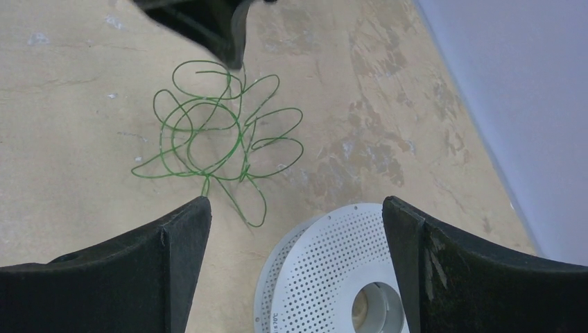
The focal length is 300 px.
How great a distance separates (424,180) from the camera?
0.409 metres

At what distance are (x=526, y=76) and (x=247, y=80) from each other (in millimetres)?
397

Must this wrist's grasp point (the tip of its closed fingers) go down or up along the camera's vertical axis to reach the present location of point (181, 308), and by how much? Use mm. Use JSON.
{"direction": "down", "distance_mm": 36}

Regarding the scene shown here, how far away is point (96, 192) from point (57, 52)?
14.8 cm

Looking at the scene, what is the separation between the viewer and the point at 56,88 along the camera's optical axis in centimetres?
28.4

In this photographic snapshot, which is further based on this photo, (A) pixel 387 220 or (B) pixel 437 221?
(A) pixel 387 220

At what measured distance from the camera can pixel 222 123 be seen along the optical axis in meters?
0.333

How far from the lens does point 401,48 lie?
0.466 metres

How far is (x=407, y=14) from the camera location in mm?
493

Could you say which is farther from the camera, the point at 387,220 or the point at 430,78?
the point at 430,78

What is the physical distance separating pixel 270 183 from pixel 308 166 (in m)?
0.052

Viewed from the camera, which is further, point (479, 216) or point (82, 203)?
point (479, 216)

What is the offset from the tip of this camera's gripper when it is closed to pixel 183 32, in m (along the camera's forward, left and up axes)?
(0.049, 0.076, 0.108)

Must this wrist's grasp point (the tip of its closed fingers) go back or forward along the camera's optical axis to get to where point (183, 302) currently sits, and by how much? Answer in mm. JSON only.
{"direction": "back", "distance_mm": 36}

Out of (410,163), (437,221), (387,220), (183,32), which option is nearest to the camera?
(437,221)

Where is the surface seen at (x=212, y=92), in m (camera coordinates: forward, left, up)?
(0.338, 0.098, 0.089)

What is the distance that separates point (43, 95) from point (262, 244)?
0.252m

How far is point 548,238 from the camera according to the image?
18.17 inches

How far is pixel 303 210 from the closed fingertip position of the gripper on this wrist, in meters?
0.190

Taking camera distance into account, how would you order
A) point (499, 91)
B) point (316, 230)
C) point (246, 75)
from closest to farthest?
point (316, 230) < point (246, 75) < point (499, 91)

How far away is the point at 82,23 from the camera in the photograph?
30.9 cm

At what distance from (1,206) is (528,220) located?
0.651m

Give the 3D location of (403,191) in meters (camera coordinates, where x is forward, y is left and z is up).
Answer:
(0.392, -0.135, -0.027)

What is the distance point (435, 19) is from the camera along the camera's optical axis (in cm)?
51.5

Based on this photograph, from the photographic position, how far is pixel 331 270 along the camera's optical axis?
10.24 inches

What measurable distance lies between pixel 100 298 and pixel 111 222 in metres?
0.240

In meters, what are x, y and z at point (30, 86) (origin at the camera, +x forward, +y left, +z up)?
(0.277, 0.251, 0.079)
